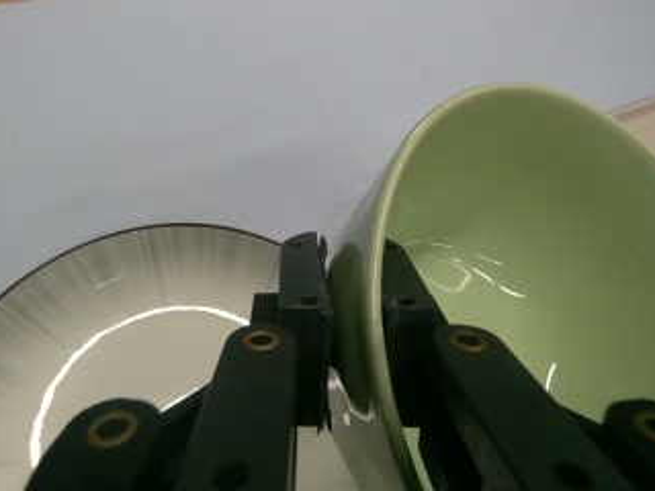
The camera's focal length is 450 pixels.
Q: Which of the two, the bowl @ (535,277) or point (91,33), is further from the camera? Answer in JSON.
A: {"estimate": "point (91,33)"}
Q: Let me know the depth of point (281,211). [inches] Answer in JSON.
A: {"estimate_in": 9.8}
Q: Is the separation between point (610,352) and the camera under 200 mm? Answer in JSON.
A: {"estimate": true}
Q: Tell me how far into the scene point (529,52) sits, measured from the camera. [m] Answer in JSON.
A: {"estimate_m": 0.391}
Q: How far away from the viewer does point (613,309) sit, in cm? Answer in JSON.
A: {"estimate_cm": 12.9}
